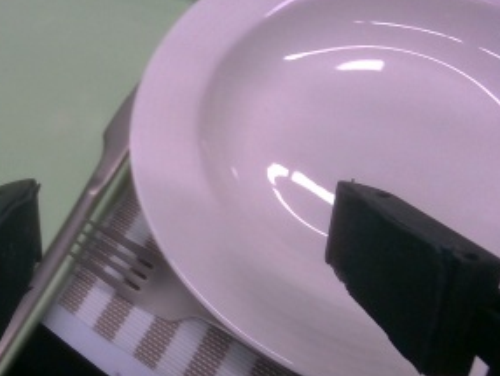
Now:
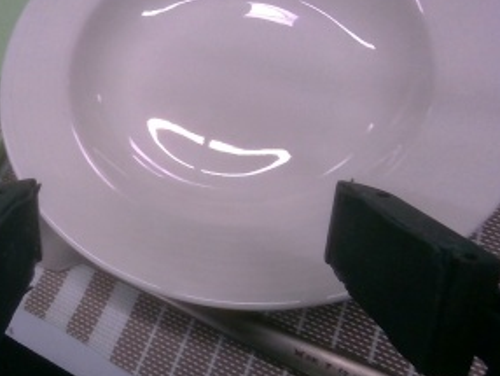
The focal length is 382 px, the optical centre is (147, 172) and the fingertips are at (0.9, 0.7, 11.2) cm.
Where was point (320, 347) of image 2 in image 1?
out of view
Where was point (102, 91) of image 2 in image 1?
[227, 130]
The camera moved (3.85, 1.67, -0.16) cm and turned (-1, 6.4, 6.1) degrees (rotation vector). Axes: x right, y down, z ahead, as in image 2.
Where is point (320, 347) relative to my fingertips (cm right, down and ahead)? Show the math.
Match in image 1: out of view, so can't triangulate
Estimated depth ~ 14.0 cm
Right of the camera = (x - centre x) * depth / focal length = (320 - 147) * 14.0 / 382 = 6.3 cm
Down from the camera = (y - centre y) * depth / focal length = (347 - 172) * 14.0 / 382 = 6.4 cm
From the fingertips = (right, down, depth) - fingertips = (6.3, 6.4, 14.0) - (0.9, 0.7, 11.2) = (5.4, 5.7, 2.8) cm
Between the fingers? no
